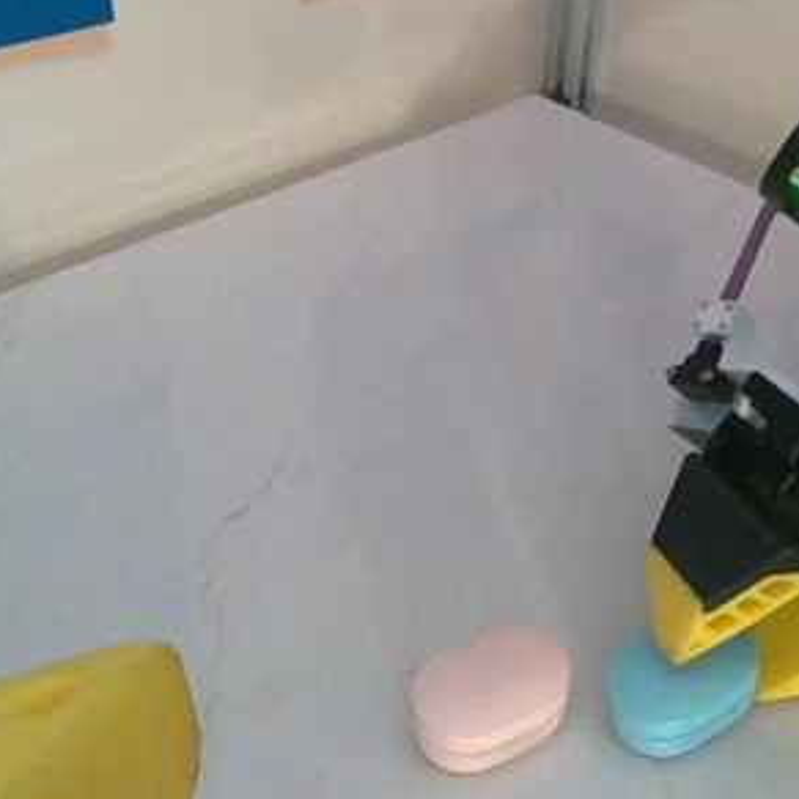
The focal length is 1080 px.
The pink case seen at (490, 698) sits 37.5 centimetres from the camera.
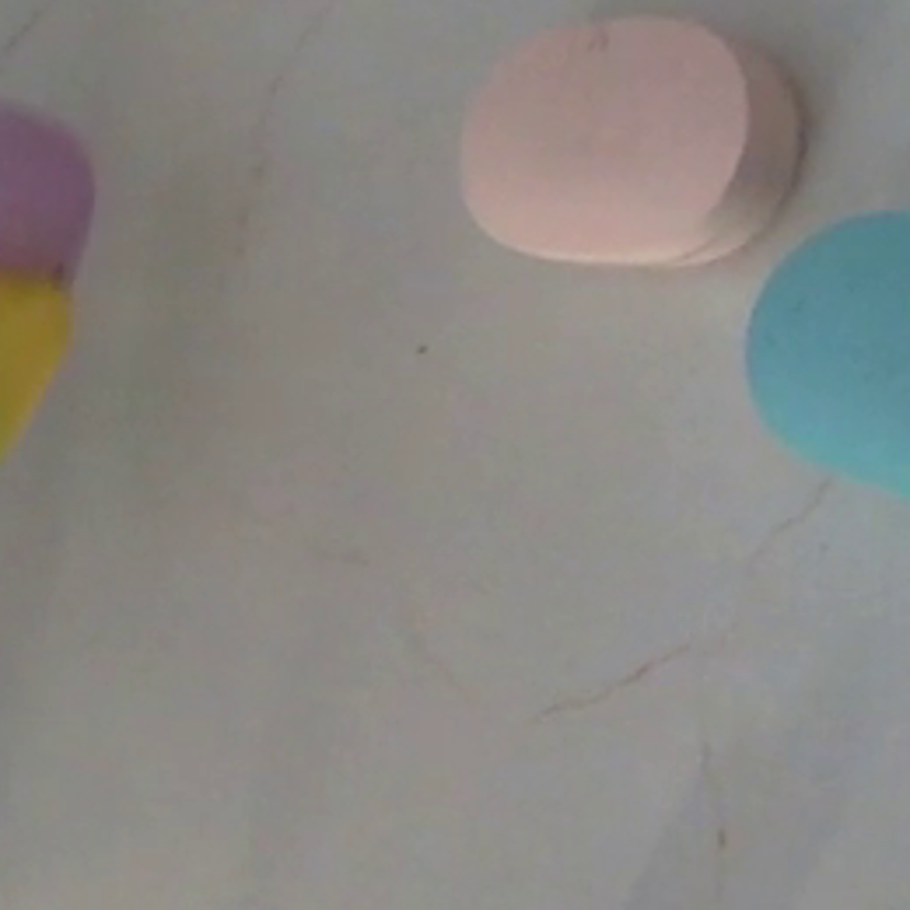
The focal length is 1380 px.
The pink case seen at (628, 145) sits 23.2 centimetres from the camera.
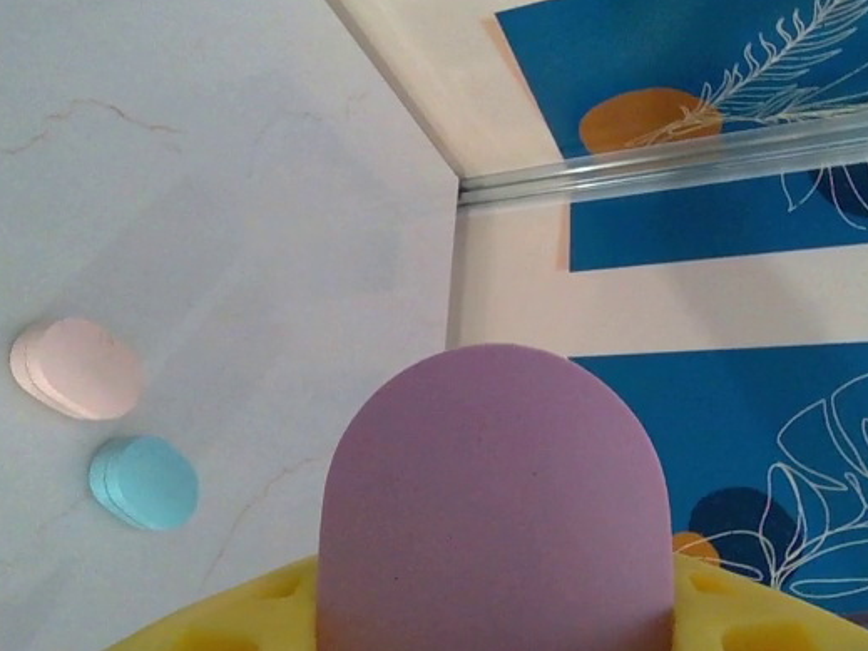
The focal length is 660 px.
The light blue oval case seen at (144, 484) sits 34.2 centimetres from the camera.
